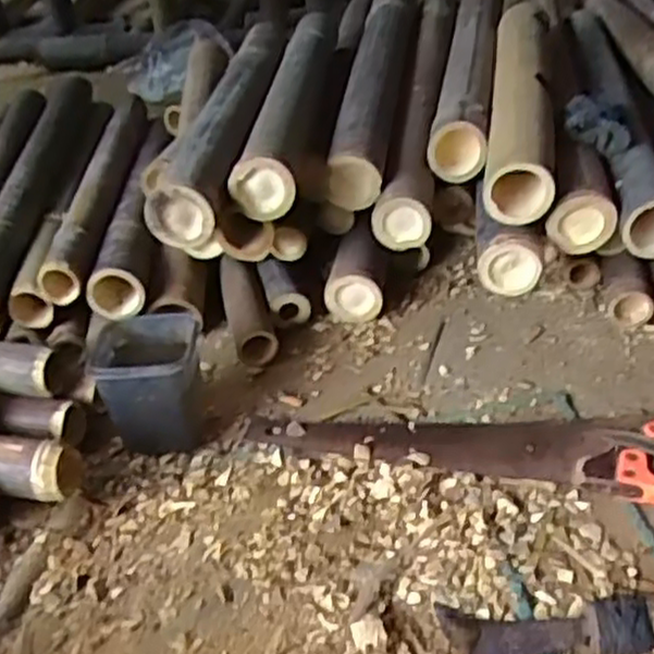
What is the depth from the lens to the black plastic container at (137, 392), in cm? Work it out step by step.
Edges: (147, 313), (147, 454)
True size across the view ≈ 16.0 cm
Size in the image = 454 - 313 = 141 px
Focal length ≈ 810 px
Distance from the camera = focal length * true size / size in the image = 810 * 16.0 / 141 = 91.9 cm
